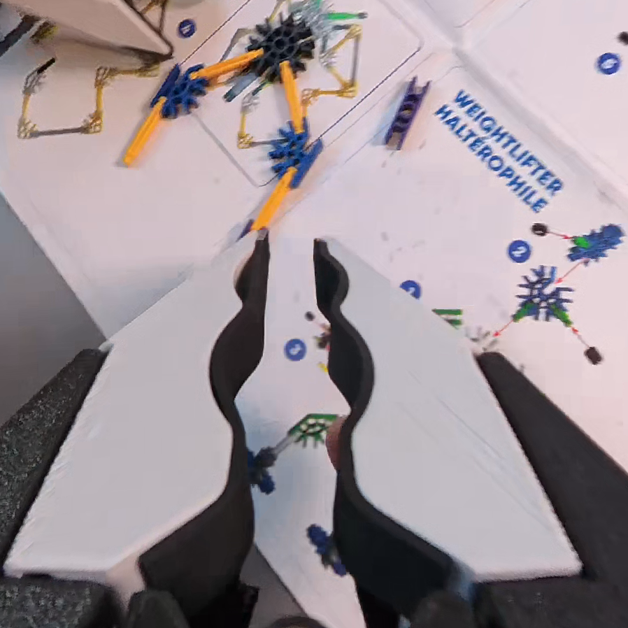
For this photo, is the spot at pixel [108, 392] or the spot at pixel [275, 503] closer to the camera?
The spot at pixel [108, 392].
Estimate the camera's range to the spot at pixel [190, 551]. Report lengths in cm. A rough figure will do. Spell it out.
Seven centimetres.
depth of the spot at pixel [315, 178]
Report lengths in cm. A rough figure will do. Spell it out.
Eighteen centimetres.
How far away from the viewer does the spot at pixel [622, 364] sit? Report lengths in cm. A rough figure will do. Spell it out.
Sixteen centimetres.
How far does the camera sit from the spot at pixel [615, 491]? Report lengths in cm. A rough figure will do. Spell it out.
Seven centimetres.
The spot at pixel [190, 551] is how far from the spot at pixel [315, 178]? Report lengths in cm. A rough figure will do. Spell it out.
Thirteen centimetres.
How far is the spot at pixel [304, 608] from where the picture was taken? Report lengths in cm. A rough figure will do. Spell it out.
Sixteen centimetres.
